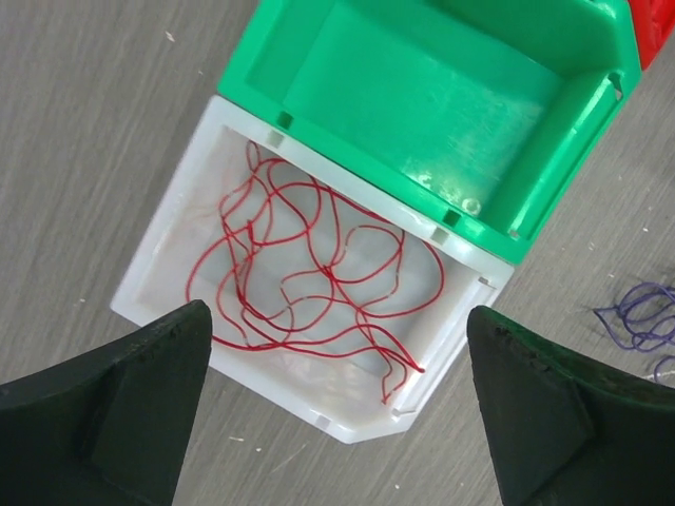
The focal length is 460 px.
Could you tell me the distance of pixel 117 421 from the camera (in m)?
0.09

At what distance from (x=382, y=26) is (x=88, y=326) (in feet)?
0.92

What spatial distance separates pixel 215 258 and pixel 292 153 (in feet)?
0.39

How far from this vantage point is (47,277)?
0.32 m

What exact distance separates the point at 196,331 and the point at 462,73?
22.3 cm

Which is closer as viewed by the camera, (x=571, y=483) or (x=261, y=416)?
(x=571, y=483)

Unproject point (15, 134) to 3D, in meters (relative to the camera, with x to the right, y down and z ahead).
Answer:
(-0.213, -0.078, 0.301)

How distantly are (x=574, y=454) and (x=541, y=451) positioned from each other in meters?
0.01

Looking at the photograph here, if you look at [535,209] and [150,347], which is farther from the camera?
[535,209]

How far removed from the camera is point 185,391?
0.12 m

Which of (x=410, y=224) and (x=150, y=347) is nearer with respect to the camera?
(x=150, y=347)

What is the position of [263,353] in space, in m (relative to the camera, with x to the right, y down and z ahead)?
(-0.040, 0.055, 0.248)

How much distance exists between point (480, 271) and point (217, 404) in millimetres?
206

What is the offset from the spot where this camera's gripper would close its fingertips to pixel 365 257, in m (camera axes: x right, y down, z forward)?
(0.018, -0.016, 0.145)

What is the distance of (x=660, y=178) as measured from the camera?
0.901 feet

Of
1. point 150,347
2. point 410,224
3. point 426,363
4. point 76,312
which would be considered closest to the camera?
point 150,347

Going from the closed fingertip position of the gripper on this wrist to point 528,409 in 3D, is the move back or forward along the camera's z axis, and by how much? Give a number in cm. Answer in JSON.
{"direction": "back", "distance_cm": 5.2}

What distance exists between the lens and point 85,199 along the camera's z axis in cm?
30.5

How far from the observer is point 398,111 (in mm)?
278

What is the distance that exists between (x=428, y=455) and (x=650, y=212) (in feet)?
0.71

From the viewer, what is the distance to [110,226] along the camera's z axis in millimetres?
307

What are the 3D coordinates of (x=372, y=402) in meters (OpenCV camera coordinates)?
(0.020, 0.086, 0.261)

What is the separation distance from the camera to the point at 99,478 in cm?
8.2

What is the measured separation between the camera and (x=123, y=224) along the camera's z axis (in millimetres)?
306

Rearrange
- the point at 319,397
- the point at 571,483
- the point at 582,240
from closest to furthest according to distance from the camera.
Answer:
the point at 571,483 → the point at 319,397 → the point at 582,240

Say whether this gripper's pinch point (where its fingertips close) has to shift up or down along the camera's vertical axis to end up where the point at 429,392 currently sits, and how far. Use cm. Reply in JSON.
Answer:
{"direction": "down", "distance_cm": 6.5}

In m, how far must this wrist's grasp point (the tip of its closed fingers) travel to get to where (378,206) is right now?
0.08
